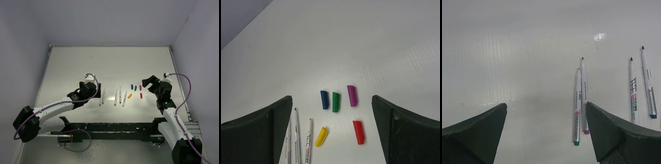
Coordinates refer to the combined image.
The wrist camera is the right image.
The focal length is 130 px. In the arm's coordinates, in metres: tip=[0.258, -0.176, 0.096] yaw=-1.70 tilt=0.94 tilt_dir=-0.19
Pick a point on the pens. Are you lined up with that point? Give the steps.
Pens: at (578, 106)
Going straight down, the gripper lands at: (544, 102)
Offset right in the picture: about 0.059 m
Offset up in the picture: about -0.006 m
Picture right, in the arm's axes = (cos(yaw), sin(yaw)) = (cos(-1.70), sin(-1.70)) = (-0.129, -0.992)
Picture up, in the arm's axes = (-sin(yaw), cos(yaw)) = (0.992, -0.129)
Move = offset right * picture right + offset up * picture up = 0.059 * (-0.129, -0.992) + (-0.006) * (0.992, -0.129) = (-0.014, -0.058) m
New position = tip + move = (0.258, -0.176) + (-0.014, -0.058) = (0.244, -0.234) m
Length of the move = sqrt((-0.014)^2 + (-0.058)^2) = 0.060 m
Lined up (within 0.02 m)? 0.060 >= 0.02, so no
